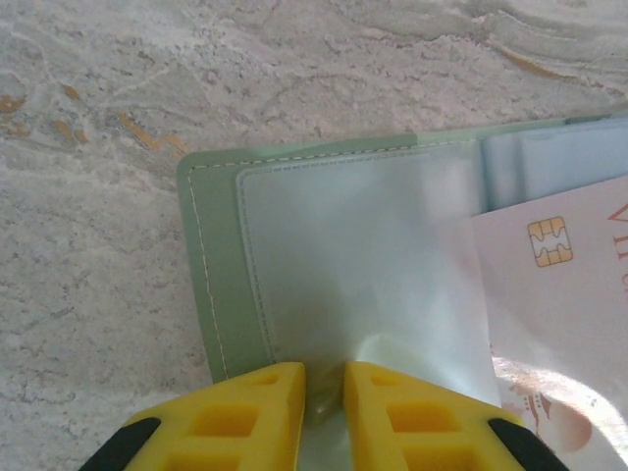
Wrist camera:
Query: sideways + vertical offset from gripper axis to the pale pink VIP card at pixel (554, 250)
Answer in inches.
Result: right 2.2 inches, then up 1.1 inches
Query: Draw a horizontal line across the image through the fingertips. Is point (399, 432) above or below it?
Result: below
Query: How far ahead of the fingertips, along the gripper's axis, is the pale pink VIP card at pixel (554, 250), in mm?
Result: 14 millimeters
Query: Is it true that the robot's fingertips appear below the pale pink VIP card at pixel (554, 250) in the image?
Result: yes
